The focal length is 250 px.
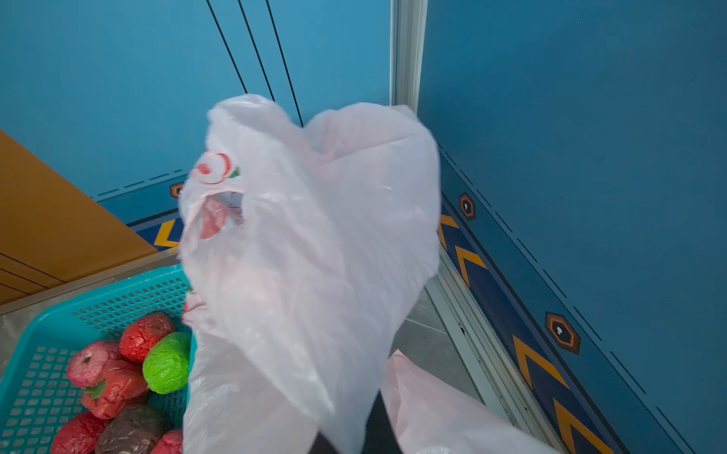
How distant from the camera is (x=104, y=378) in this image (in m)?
0.363

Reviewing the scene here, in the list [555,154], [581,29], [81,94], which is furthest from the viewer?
[81,94]

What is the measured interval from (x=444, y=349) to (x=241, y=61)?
53.6 cm

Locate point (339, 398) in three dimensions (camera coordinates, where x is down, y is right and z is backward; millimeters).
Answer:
(46, -5, -72)

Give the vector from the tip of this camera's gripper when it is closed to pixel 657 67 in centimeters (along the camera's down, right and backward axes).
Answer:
(-14.9, 20.4, -7.8)

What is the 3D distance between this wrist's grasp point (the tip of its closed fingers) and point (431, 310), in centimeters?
38.6

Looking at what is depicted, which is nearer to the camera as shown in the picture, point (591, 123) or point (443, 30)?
point (591, 123)

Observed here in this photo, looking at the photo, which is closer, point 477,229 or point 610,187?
point 610,187

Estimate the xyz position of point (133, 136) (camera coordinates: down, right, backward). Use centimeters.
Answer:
(-13.4, -36.8, -42.0)

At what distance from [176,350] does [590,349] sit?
1.775 feet

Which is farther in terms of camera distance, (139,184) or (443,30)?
(139,184)

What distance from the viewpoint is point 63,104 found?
36.2 cm

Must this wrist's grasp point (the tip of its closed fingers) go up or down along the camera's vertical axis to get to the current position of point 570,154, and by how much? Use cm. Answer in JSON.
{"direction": "up", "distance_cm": 11.3}

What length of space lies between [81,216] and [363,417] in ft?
2.180

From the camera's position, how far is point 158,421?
0.345 meters

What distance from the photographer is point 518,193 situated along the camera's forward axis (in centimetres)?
32.3

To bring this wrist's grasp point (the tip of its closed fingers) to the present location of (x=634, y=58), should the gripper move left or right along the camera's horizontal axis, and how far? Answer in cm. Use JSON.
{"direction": "right", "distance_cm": 20.0}

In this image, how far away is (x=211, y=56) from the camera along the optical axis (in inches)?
15.06

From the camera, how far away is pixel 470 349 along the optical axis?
0.415 meters

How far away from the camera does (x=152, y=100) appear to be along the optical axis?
15.52 inches

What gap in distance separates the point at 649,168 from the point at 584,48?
104 millimetres

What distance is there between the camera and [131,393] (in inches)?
14.35

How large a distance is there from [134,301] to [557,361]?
25.20 inches

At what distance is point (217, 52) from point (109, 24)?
12.1cm

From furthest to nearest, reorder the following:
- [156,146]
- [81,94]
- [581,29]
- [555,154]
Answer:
[156,146], [81,94], [555,154], [581,29]

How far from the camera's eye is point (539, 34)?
24.3 centimetres

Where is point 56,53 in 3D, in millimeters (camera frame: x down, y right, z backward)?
(-202, -383, -325)
